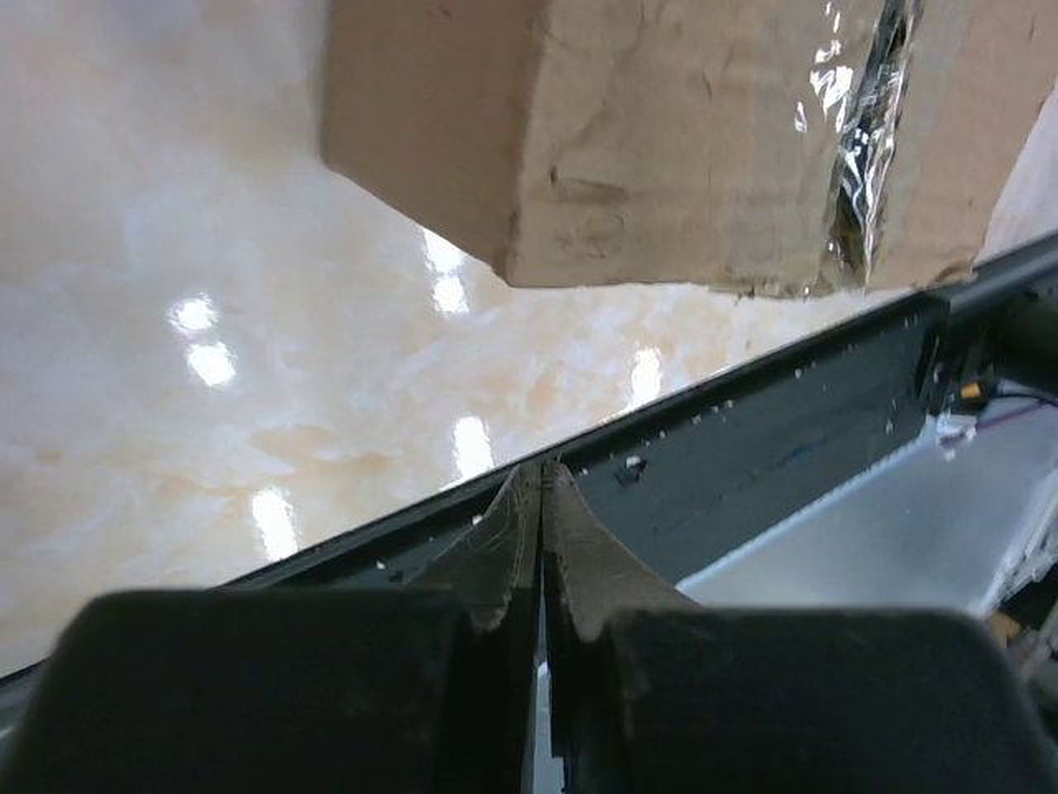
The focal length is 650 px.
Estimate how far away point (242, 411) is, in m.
0.201
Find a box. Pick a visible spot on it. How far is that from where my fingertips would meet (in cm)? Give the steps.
Where the fingertips would meet: pixel (541, 481), depth ≈ 14.9 cm
Box: pixel (762, 148), depth ≈ 12.5 cm
Ahead = object depth − fingertip depth = 12.5 − 14.9 = -2.4 cm
Right of the fingertips ≈ 4.3 cm
Down from the fingertips ≈ -6.8 cm
Distance = √(ahead² + right² + down²) = √((-2.4)² + 4.3² + (-6.8)²) = 8.4 cm
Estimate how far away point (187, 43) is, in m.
0.152
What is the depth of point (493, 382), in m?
0.250
